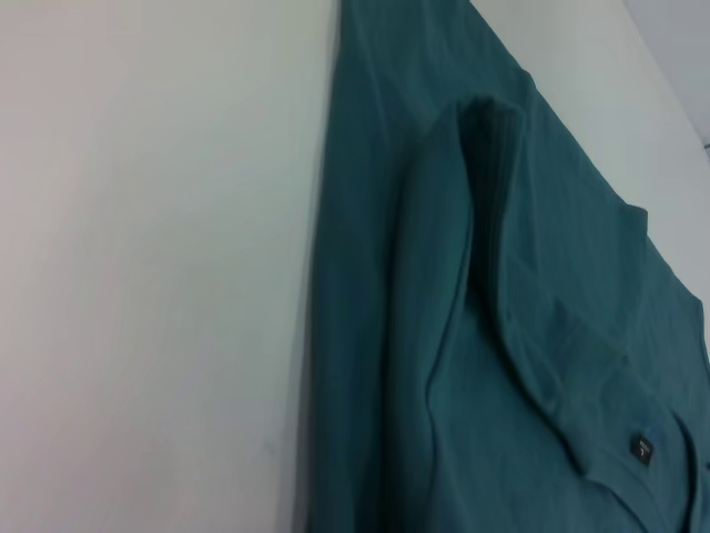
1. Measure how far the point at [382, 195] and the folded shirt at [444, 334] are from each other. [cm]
6.1 centimeters.
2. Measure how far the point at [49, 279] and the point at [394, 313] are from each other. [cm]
12.2 centimeters.
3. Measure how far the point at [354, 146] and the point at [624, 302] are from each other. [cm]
28.5 centimeters.
